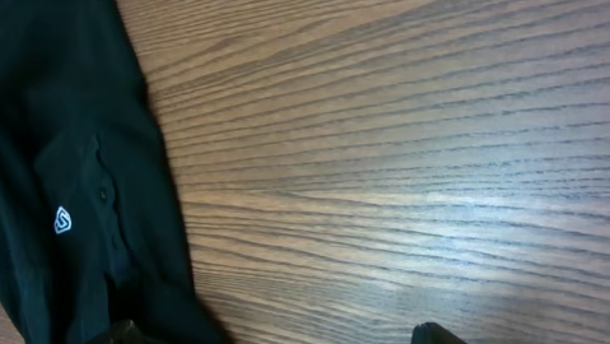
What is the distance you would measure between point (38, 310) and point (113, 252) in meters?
0.086

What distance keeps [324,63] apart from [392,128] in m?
0.067

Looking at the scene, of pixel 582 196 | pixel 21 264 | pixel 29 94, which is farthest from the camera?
pixel 29 94

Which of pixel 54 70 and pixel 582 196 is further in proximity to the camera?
pixel 54 70

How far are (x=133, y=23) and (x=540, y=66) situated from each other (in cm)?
32.2

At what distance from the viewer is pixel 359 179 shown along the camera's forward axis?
255 mm

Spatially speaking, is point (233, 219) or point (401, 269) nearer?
point (401, 269)

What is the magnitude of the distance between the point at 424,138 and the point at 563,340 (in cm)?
12.2

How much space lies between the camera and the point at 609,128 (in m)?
0.211

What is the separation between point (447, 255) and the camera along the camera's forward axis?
227 millimetres

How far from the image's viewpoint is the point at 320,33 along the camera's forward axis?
0.943 feet

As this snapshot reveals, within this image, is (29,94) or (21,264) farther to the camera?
(29,94)

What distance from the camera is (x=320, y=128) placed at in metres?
0.273

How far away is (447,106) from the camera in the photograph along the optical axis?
9.60 inches

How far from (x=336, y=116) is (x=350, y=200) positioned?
0.056 metres

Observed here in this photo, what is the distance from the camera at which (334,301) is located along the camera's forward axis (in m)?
0.246

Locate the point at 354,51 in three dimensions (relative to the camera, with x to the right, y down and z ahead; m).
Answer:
(0.032, -0.078, 0.275)

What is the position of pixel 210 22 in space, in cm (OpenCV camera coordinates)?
(-7.6, -11.9, 33.0)

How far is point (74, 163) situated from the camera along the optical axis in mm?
341

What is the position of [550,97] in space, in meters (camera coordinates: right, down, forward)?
(0.127, -0.038, 0.224)

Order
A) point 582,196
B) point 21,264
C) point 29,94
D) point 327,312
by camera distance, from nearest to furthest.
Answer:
point 582,196, point 327,312, point 21,264, point 29,94

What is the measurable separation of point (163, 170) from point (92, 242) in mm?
87

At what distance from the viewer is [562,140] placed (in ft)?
0.715
